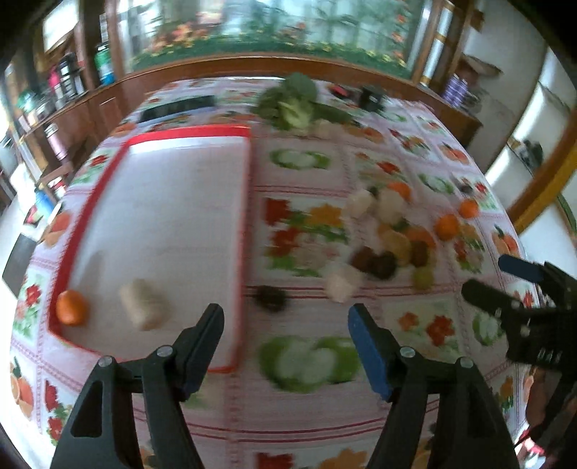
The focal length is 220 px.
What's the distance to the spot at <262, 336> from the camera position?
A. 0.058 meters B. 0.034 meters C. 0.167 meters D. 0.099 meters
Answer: C
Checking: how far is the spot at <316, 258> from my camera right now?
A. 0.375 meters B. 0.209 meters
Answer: B
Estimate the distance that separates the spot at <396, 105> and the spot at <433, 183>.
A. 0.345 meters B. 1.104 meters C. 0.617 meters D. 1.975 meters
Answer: A
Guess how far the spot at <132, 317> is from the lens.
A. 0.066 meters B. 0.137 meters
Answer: B
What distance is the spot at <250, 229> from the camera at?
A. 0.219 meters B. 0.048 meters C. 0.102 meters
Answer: A
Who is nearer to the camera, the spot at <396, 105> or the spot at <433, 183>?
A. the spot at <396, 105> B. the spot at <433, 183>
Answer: B
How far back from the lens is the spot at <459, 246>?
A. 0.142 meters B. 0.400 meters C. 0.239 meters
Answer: C
